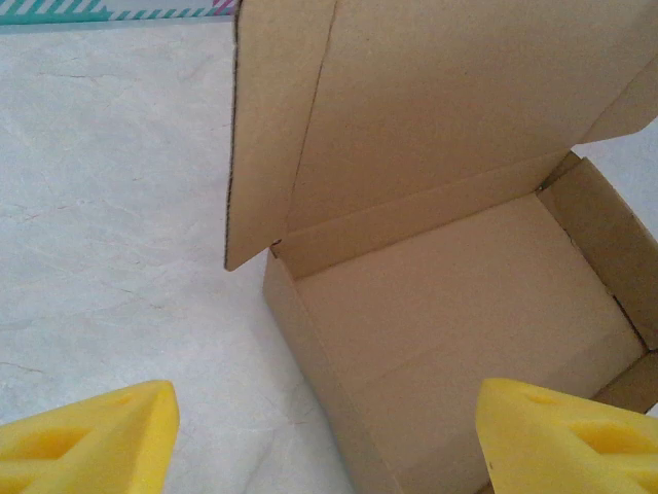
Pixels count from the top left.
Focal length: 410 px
Query: what is distance of the spot at 418,470 to the camera
Roughly is fine.
Result: Approx. 23 centimetres.
Query: What's the distance from my viewpoint to the spot at 95,240? Roughly is fine.
Result: Approx. 23 centimetres.
Query: How far apart, point to point, are the spot at 418,470 and the spot at 366,63? Roughly is fine.
Result: Approx. 22 centimetres.
Query: Which one is closer to the lens, the spot at 563,459 or the spot at 366,63, in this image?
Result: The spot at 563,459.
